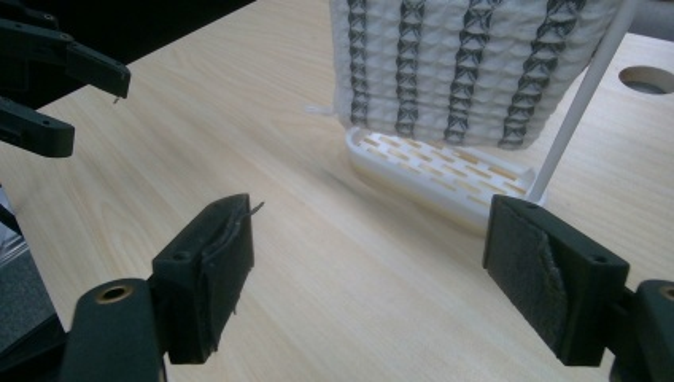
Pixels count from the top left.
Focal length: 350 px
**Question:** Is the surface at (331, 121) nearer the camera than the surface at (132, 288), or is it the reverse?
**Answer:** surface at (132, 288)

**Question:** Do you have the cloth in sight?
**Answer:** Yes.

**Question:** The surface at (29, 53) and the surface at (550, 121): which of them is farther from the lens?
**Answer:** surface at (550, 121)

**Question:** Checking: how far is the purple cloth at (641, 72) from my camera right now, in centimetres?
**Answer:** Not found.

